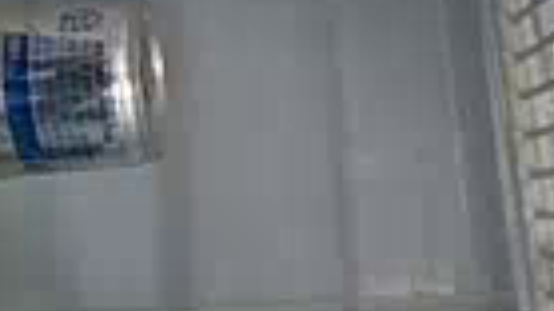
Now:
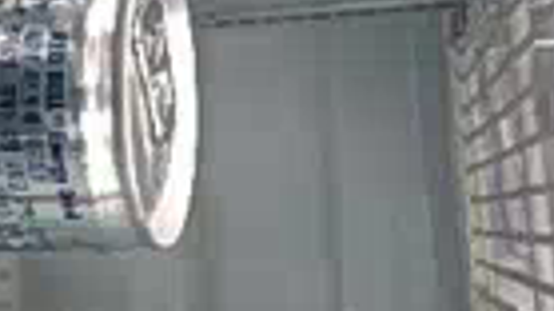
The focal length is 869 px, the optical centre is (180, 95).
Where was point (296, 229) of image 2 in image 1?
[295, 182]
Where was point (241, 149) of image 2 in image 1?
[221, 82]
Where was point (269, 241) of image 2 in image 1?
[259, 198]
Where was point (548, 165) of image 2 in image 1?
out of view
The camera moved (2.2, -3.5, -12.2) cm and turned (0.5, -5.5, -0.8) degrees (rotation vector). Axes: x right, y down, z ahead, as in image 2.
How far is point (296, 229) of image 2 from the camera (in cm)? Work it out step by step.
In image 1: (295, 182)
Lens distortion: small
Corrected for the turn = (295, 182) rotated by (-0.5, 5.5, 0.8) degrees = (380, 193)
Parallax in x = 380 - 296 = 84 px
Pixels from centre = 380 - 180 = 200 px
Depth = (focal length * move right - pixels from centre * move ahead) / parallax = (869 * 2.2 - 200 * (-12.2)) / 84 = (1911.8 - (-2440)) / 84 = 4351.8 / 84 = 51.8 cm
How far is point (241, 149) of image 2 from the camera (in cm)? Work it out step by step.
In image 1: (221, 82)
Lens distortion: small
Corrected for the turn = (221, 82) rotated by (-0.5, 5.5, 0.8) degrees = (305, 91)
Parallax in x = 305 - 241 = 64 px
Pixels from centre = 305 - 180 = 125 px
Depth = (focal length * move right - pixels from centre * move ahead) / parallax = (869 * 2.2 - 125 * (-12.2)) / 64 = (1911.8 - (-1525)) / 64 = 3436.8 / 64 = 53.7 cm
